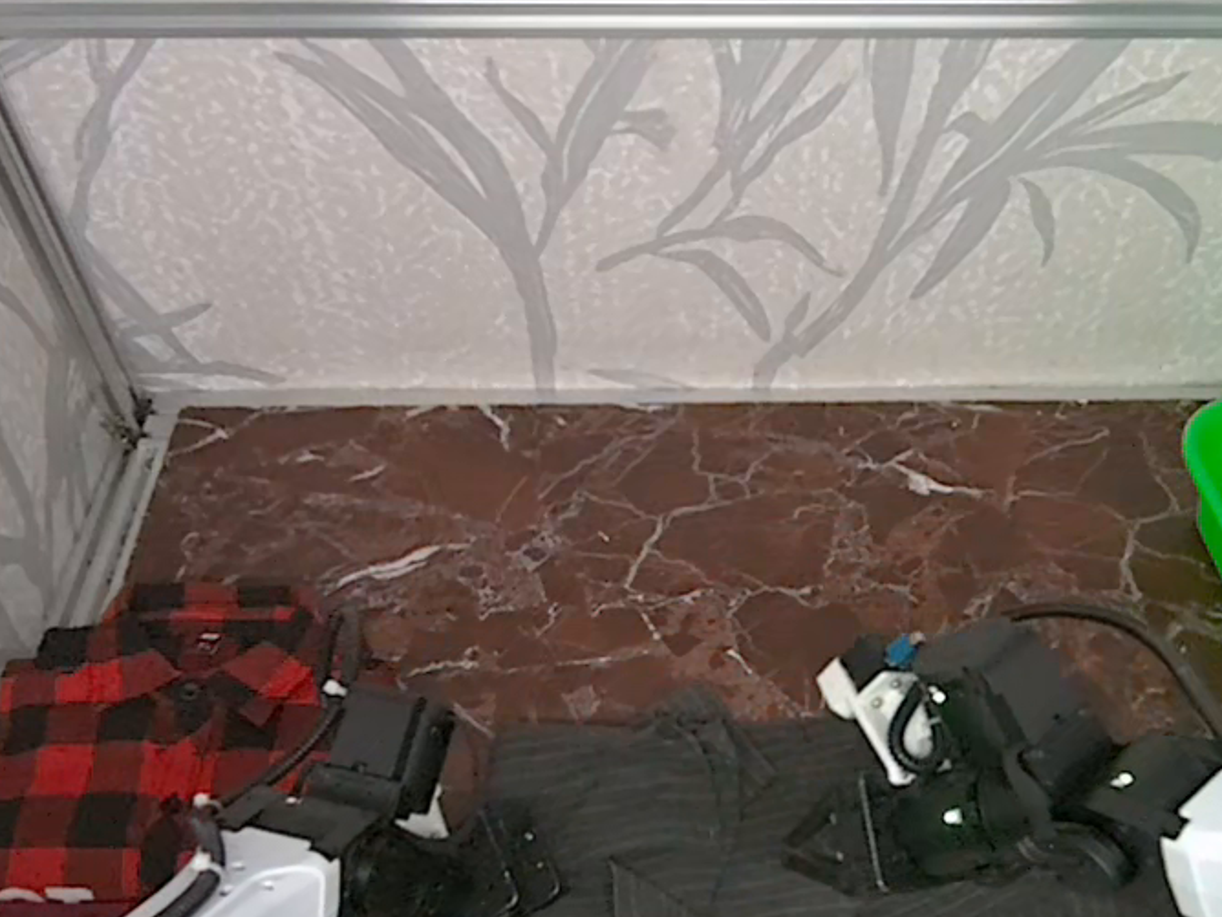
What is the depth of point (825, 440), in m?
1.22
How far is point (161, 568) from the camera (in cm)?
113.6
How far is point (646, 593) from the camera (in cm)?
111.3
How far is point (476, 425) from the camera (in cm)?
123.3
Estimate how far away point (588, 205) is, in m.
1.14
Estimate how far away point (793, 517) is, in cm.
116.2
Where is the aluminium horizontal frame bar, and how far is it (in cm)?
(158, 4), 95.8 cm
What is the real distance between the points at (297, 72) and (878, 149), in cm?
46.0
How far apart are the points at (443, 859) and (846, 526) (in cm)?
49.9
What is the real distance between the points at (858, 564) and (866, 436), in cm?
15.4
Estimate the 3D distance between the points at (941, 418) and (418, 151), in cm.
51.9
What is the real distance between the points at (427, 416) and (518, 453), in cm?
10.6
